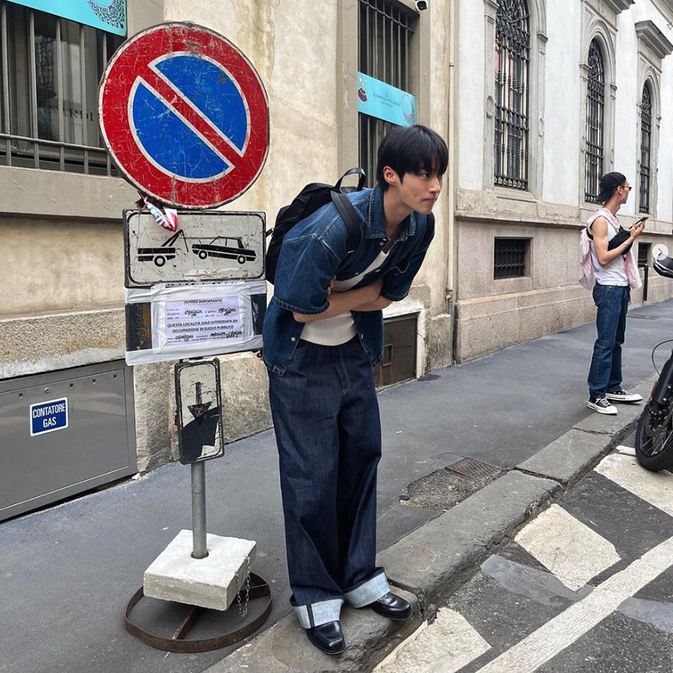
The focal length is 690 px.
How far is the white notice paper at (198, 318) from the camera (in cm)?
263.5
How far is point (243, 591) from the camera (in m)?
2.838
